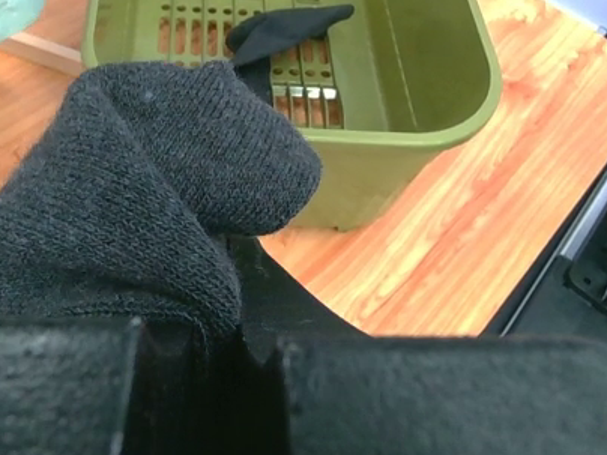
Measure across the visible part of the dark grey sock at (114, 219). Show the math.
Actual size ≈ 3.7 cm
Edge pixels: (29, 154), (240, 314)
Size in the image = √((240 − 29)² + (314 − 154)²) = 265 px
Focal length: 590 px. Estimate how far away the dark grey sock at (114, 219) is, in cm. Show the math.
Depth = focal length × actual size ÷ size in the image = 590 × 3.7 ÷ 265 = 8.2 cm
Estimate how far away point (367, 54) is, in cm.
58.7
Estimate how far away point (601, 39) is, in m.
0.671
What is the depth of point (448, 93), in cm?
43.6
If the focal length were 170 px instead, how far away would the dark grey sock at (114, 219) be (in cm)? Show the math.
Depth = focal length × actual size ÷ size in the image = 170 × 3.7 ÷ 265 = 2.4 cm
